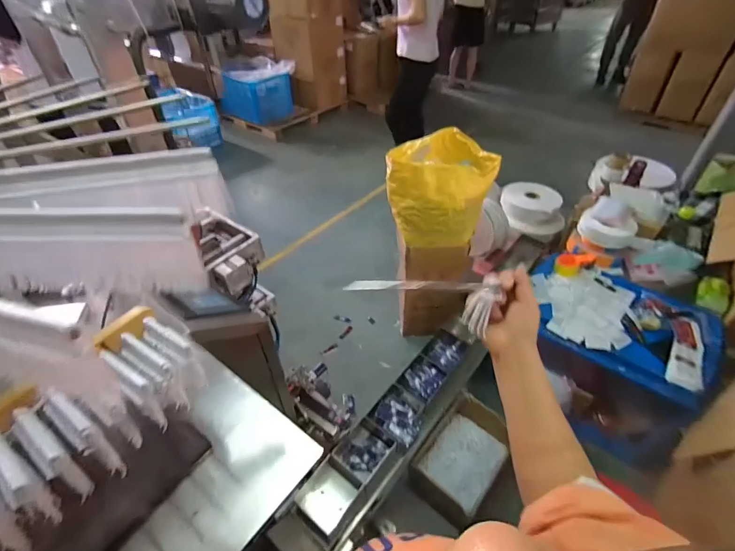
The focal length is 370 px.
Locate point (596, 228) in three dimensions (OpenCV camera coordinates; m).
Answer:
(0.944, -0.196, 1.541)

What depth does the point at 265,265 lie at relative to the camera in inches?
72.46

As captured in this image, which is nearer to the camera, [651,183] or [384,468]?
[384,468]

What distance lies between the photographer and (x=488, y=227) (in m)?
2.129

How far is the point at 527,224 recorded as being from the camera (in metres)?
2.231

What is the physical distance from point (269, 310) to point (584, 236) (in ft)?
4.378

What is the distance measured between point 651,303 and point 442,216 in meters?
0.833

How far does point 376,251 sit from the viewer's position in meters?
1.888

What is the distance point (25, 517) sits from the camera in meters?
0.329

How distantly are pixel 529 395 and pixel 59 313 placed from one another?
695mm

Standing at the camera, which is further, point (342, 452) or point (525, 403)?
point (342, 452)

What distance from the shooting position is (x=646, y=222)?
1.642 m

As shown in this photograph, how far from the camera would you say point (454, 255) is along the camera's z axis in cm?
151.0

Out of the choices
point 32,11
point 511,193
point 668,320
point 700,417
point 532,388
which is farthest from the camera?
point 511,193

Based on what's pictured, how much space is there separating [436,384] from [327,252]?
35.98 inches

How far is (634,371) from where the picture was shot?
123.1cm

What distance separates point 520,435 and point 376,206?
60.55 inches

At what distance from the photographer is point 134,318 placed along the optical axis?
1.458 feet

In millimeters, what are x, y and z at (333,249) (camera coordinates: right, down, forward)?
(-177, -132, 1909)

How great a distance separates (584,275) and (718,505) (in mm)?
815

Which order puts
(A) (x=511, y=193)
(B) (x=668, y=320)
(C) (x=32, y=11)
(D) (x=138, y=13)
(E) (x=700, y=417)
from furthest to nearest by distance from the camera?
(A) (x=511, y=193) > (B) (x=668, y=320) > (E) (x=700, y=417) > (C) (x=32, y=11) > (D) (x=138, y=13)

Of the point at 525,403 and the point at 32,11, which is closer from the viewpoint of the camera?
the point at 525,403

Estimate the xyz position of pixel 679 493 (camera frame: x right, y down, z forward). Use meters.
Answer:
(0.937, 0.654, 1.120)
